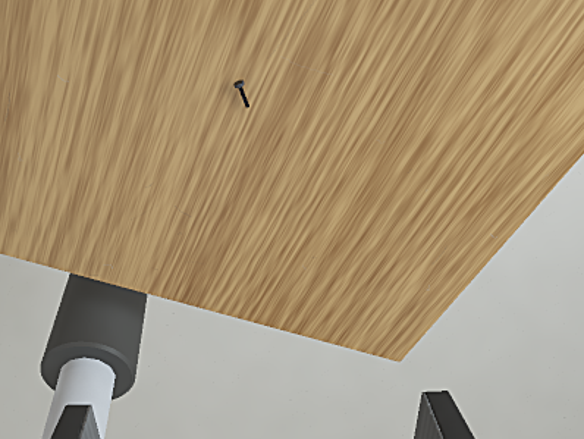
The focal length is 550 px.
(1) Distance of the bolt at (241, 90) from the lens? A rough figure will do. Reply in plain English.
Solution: The bolt at (241, 90) lies at roughly 38 cm from the camera.
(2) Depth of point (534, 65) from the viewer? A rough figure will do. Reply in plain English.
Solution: In camera coordinates, point (534, 65) has a depth of 40 cm.
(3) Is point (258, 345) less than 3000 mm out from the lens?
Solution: yes
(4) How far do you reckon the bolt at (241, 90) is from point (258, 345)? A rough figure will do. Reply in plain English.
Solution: Taking depth into account, the bolt at (241, 90) and point (258, 345) are 117 cm apart.
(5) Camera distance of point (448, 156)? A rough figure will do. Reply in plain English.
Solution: The camera sees point (448, 156) at a depth of 43 cm.
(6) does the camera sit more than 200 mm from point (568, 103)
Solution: yes
